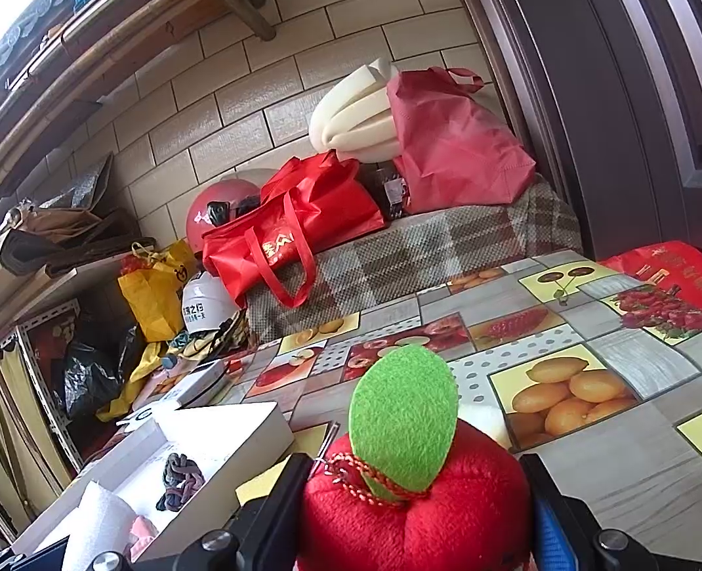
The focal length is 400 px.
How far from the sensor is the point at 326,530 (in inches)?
3.12

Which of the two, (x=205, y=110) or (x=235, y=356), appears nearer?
(x=235, y=356)

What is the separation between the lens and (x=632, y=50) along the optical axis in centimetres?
55.6

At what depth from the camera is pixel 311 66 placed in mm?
1084

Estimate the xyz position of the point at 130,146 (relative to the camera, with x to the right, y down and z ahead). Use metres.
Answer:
(-0.775, -0.509, 1.205)

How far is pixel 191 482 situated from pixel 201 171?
108.8 centimetres

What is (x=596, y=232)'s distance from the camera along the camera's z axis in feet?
2.319

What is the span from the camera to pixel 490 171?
706 mm

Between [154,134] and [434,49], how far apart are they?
2.982 ft

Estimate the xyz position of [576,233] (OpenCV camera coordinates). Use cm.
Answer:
(44.2, -12.0, 71.9)

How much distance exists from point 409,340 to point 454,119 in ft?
1.619

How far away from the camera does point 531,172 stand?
0.680m

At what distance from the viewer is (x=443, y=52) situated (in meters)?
1.020

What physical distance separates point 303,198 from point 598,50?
697 mm

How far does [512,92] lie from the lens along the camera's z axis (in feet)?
2.737

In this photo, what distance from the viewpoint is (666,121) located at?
0.539 metres

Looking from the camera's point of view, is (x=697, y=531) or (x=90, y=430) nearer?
(x=697, y=531)

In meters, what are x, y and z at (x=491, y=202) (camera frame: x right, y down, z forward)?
(0.256, -0.163, 0.722)

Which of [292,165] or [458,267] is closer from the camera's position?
[458,267]

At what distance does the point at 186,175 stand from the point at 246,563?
131.4 centimetres

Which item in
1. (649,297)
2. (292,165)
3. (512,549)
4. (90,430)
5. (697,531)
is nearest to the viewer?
(512,549)

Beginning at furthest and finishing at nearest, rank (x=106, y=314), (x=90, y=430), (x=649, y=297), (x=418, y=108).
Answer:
1. (x=106, y=314)
2. (x=90, y=430)
3. (x=418, y=108)
4. (x=649, y=297)

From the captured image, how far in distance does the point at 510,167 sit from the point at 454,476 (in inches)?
28.25
